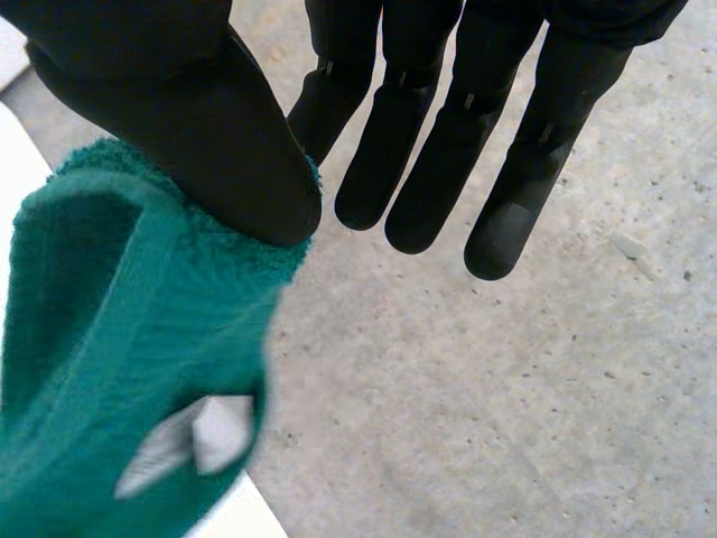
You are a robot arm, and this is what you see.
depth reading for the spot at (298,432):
59.3cm
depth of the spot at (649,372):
52.1cm
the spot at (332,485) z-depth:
57.3cm
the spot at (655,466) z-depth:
50.5cm
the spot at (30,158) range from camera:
71.0cm
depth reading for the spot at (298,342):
61.2cm
